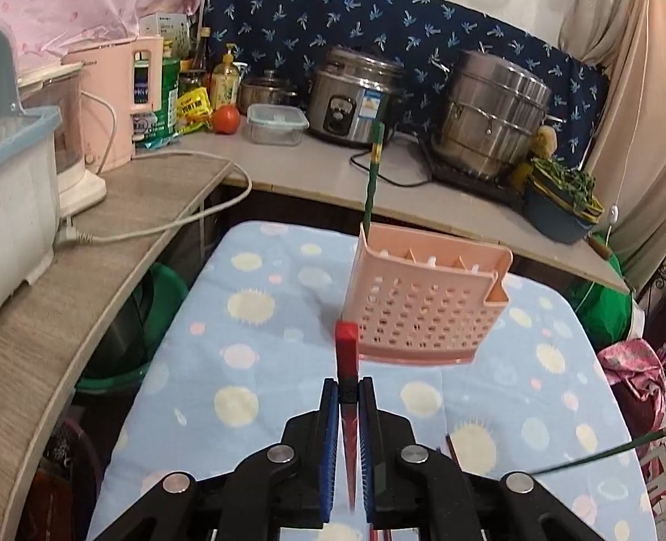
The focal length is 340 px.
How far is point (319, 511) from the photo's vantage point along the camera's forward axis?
59 millimetres

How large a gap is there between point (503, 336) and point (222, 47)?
46.81 inches

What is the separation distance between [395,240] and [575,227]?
64.6cm

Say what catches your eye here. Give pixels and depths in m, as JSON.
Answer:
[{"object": "kettle", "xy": [117, 100], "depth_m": 0.457}, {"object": "rice cooker", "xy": [355, 97], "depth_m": 0.775}, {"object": "steel steamer pot", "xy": [494, 111], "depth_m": 0.685}, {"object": "red chopstick", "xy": [347, 344], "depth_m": 0.106}, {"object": "counter", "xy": [292, 172], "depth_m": 0.674}, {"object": "green basin", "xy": [166, 299], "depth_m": 0.649}]

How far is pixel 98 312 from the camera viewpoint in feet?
0.919

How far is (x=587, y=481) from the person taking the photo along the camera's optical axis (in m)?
0.272

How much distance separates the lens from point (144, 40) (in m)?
0.423

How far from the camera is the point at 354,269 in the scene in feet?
1.182

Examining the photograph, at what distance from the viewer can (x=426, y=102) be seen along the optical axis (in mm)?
1041

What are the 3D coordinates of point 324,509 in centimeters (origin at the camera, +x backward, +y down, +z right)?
(-6.0, 5.1, -0.2)

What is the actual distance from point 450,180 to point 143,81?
757 mm

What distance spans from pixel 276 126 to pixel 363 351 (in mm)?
584

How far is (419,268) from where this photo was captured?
12.10 inches

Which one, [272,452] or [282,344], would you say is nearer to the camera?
[272,452]

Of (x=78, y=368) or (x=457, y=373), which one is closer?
(x=78, y=368)

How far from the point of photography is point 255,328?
39.5 cm

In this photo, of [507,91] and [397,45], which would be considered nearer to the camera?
[507,91]

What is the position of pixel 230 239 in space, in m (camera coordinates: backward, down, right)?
(-0.530, -0.051, -0.164)
